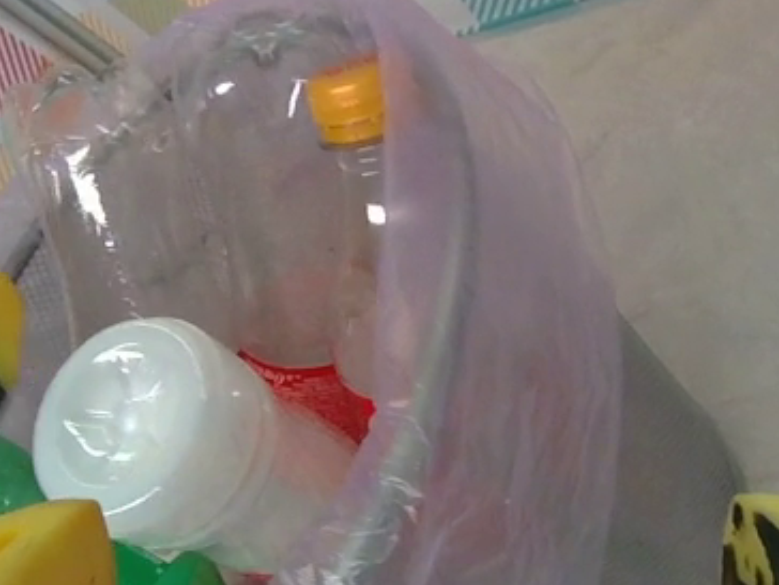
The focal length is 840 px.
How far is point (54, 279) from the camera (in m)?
0.325
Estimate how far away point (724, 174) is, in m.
0.497
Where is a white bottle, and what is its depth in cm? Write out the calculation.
Position in the image: (157, 425)
Edges: (124, 541), (243, 363)
Apparent span = √((243 − 124)² + (541 − 363)²) = 214 px
Actual span ≈ 4.8 cm
Depth = focal length × actual span / apparent span = 840 × 4.8 / 214 = 18.8 cm
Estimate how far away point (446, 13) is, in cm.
73.9
